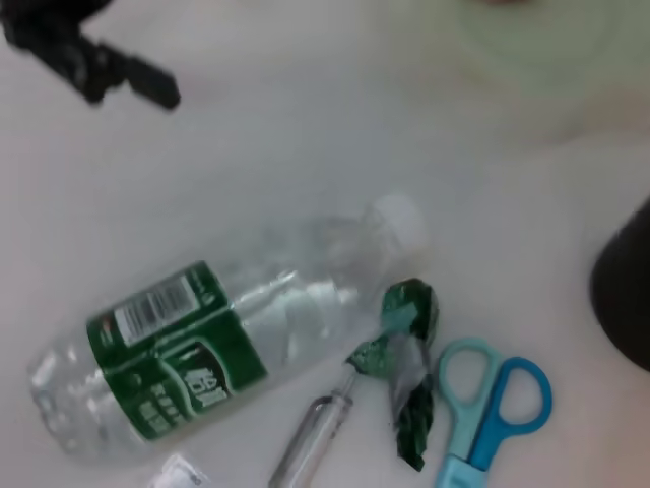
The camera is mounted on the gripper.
Query: what is distance between the bottle at pixel (224, 325) and point (627, 283)
[m] Round it. Just the number.
Result: 0.17
Query: Is point (258, 408) more distant from the camera than 0.7 m?
Result: No
Query: What distance separates point (627, 283) from the camera? [m] Round it. Just the number.
Result: 0.26
Query: Which has the larger depth value, point (333, 149) or the bottle at pixel (224, 325)?
Result: point (333, 149)
